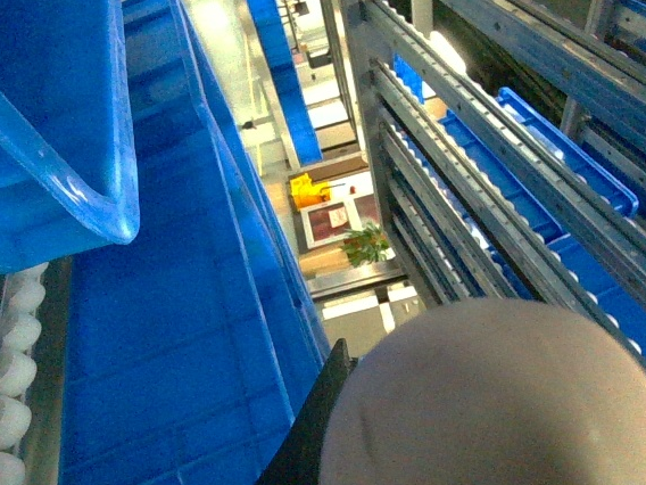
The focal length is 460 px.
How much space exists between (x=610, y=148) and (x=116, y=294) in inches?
43.59

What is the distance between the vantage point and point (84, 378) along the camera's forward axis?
35.8cm

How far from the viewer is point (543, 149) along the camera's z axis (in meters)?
0.525

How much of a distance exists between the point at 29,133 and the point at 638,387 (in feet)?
0.440

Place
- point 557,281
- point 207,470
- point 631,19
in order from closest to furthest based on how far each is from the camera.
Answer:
point 207,470 < point 557,281 < point 631,19

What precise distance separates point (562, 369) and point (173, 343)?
0.341 metres

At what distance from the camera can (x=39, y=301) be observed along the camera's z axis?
36.0 centimetres

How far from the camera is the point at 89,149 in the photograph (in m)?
0.157

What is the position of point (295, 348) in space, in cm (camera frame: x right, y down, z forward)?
(-4.0, 15.6, 66.4)

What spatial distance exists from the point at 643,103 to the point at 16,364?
49.7 centimetres

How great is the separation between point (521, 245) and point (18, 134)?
23.59 inches

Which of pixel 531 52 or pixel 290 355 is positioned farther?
pixel 290 355

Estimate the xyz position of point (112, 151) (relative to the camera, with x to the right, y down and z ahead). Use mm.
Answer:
(-71, -30, 154)

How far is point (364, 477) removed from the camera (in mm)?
70

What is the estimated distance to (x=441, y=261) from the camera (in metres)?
1.004

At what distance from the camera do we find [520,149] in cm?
52.7

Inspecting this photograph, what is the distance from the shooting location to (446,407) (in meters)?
0.070

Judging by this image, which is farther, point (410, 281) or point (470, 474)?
point (410, 281)

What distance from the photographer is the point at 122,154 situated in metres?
0.159

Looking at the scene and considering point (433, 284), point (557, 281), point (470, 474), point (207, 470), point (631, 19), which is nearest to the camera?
point (470, 474)

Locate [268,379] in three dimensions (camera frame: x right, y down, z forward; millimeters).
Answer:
(-39, 99, 326)

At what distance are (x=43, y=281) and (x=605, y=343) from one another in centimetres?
45.8

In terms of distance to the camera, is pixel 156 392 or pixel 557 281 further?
pixel 557 281
